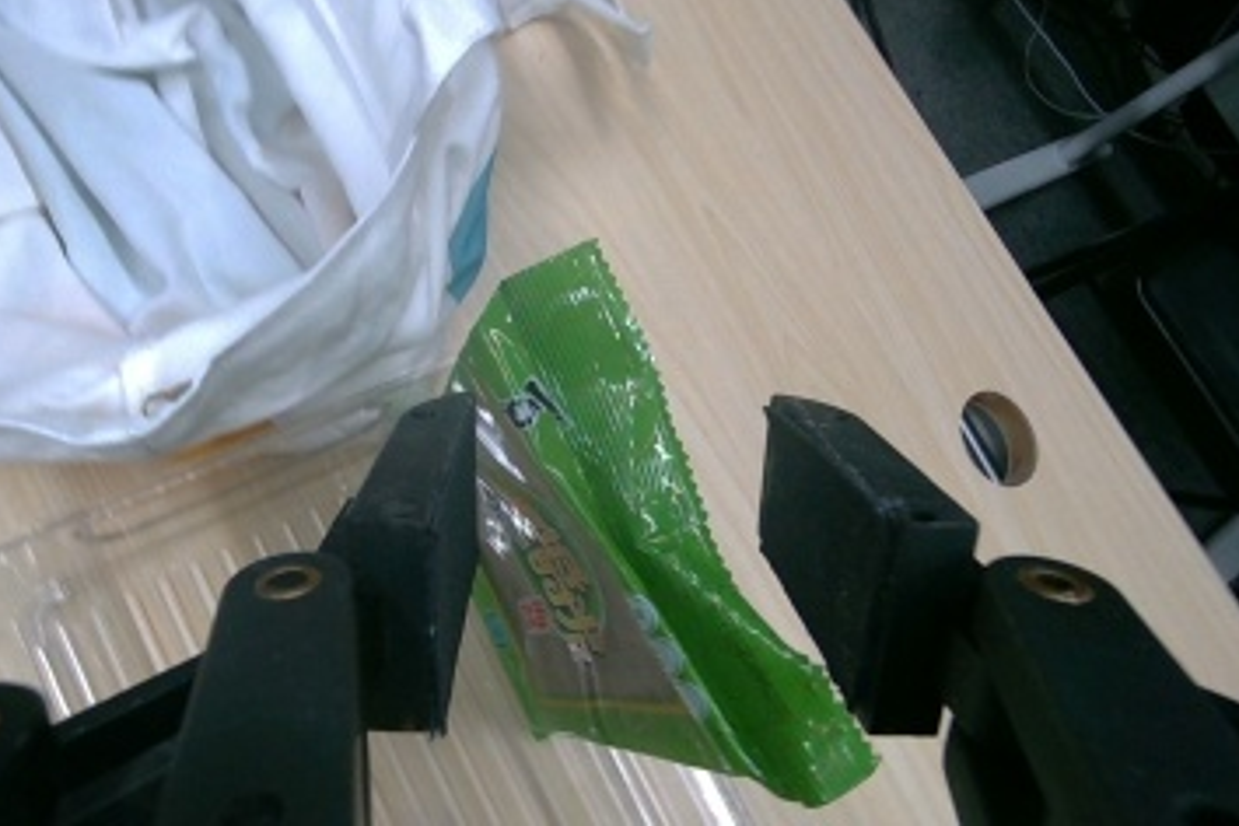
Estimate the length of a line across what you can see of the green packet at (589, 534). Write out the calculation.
Real size ≈ 10.3 cm
Edges: (476, 327), (720, 773)
Size in the image = √((720 − 476)² + (773 − 327)²) = 508 px
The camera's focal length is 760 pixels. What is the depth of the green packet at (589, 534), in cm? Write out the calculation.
Distance = focal length × real size / size in the image = 760 × 10.3 / 508 = 15.4 cm
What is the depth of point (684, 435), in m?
0.320
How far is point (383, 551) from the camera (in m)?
0.074
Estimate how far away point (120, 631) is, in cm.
23.8
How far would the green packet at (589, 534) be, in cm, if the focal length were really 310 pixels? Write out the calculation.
Distance = focal length × real size / size in the image = 310 × 10.3 / 508 = 6.3 cm
